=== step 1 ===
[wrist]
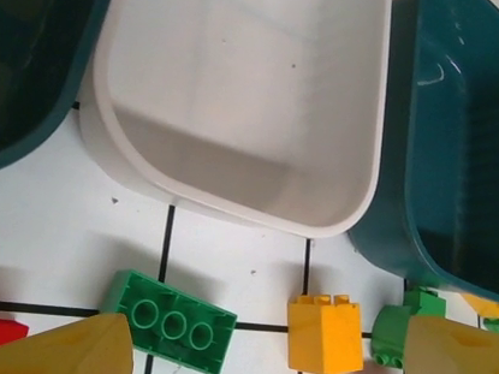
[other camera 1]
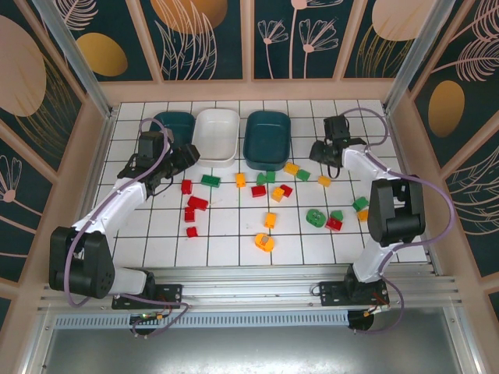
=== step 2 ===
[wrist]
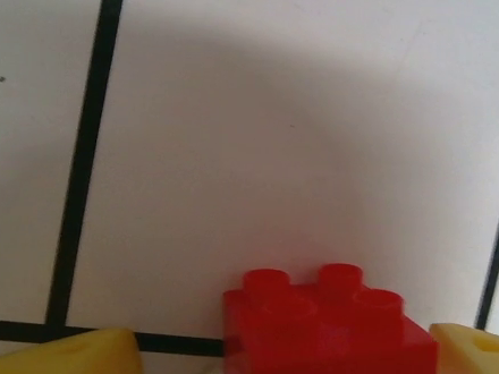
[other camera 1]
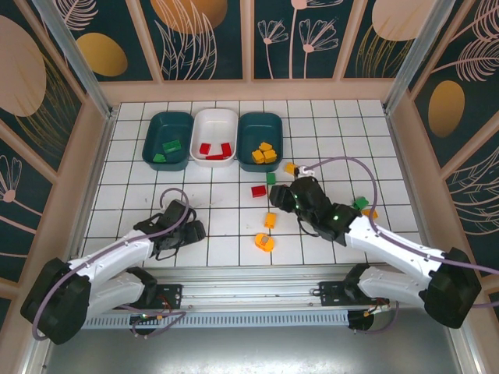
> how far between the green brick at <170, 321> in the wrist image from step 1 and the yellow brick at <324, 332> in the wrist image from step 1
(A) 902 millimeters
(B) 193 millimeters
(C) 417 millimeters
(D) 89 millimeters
D
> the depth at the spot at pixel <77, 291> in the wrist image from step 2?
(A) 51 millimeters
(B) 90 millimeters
B
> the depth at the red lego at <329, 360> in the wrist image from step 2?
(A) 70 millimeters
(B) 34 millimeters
A
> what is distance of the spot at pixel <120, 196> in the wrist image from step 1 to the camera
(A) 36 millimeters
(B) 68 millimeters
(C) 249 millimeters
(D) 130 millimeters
C
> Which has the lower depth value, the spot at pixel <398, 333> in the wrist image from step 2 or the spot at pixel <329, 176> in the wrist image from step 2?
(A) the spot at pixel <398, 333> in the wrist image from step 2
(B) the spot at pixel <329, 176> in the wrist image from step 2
A
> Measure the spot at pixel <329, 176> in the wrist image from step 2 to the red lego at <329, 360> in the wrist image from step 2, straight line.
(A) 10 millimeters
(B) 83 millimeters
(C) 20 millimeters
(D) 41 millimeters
D
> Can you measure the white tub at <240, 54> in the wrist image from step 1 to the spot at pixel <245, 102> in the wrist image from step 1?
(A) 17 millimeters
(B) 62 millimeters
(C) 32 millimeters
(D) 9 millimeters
C
